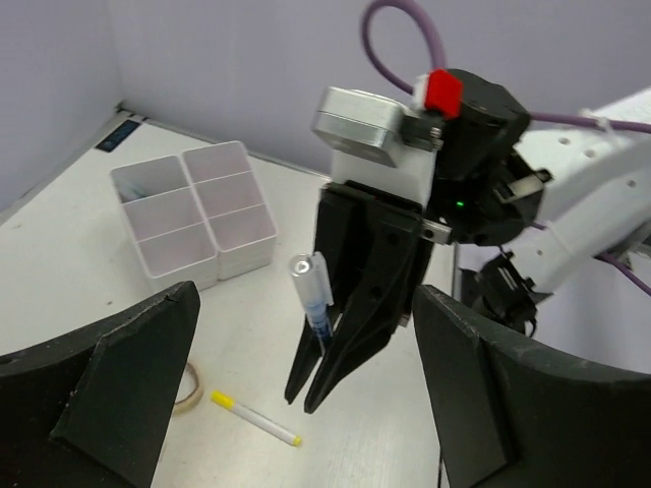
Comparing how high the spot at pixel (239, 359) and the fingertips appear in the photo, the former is lower.
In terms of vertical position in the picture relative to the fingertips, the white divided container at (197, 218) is further up.
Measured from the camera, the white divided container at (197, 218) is 56.0 centimeters away.
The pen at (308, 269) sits 1.8 centimeters from the gripper's fingertips.
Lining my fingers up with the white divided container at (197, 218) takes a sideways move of 16.5 centimeters left.
